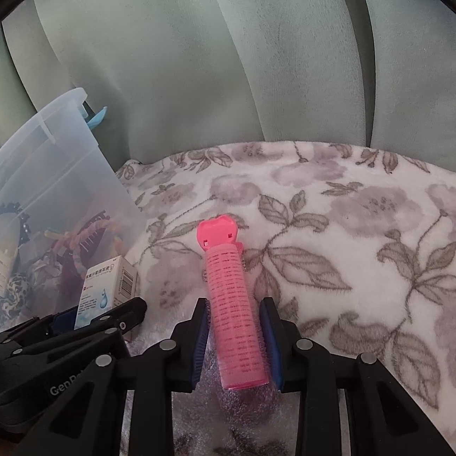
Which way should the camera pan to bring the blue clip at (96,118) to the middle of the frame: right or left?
left

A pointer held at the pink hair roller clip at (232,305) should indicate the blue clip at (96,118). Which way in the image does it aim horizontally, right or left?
left

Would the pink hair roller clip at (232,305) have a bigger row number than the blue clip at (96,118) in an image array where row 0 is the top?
yes

